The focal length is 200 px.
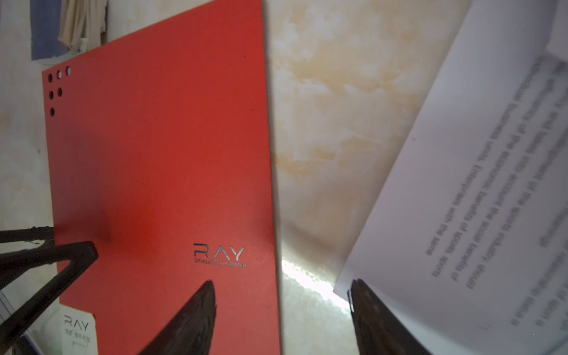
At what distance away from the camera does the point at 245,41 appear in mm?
119

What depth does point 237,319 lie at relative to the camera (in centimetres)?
13.4

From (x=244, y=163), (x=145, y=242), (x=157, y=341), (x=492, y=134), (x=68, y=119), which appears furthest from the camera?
(x=68, y=119)

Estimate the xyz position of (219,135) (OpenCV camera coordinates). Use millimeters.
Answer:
(-41, -26, 129)

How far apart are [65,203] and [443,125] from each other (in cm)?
30.9

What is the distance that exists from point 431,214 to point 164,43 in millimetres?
191

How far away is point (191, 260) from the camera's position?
0.144 metres

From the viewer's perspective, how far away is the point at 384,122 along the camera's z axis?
0.096 metres

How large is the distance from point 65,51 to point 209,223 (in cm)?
20.5

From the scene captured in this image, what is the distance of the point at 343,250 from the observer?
0.108m

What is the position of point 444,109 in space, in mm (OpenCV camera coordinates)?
(71, -28, 87)

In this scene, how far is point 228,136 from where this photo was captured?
12.7cm

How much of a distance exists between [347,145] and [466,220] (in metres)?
0.059

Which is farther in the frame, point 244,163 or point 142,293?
point 142,293

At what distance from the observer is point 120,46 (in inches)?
6.08

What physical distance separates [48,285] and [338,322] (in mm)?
187

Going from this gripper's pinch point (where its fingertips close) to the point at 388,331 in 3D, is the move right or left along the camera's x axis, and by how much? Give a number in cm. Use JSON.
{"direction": "right", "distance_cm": 3.5}

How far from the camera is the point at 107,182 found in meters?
0.171

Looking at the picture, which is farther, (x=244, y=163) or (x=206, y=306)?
(x=244, y=163)

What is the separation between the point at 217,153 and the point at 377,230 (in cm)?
10.3

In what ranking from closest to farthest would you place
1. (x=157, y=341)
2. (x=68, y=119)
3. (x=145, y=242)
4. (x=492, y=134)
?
(x=157, y=341), (x=492, y=134), (x=145, y=242), (x=68, y=119)

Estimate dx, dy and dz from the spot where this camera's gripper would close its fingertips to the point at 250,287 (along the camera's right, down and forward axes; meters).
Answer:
(-0.020, 0.016, 0.034)

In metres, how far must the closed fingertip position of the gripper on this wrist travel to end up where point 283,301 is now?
0.037

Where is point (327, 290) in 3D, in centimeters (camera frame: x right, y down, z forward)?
(2.5, 6.0, 11.3)

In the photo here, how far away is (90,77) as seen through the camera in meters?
0.169

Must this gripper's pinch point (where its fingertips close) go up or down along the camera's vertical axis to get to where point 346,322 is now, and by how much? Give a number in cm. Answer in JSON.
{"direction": "down", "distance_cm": 2.4}

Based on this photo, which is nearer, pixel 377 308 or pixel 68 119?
pixel 377 308
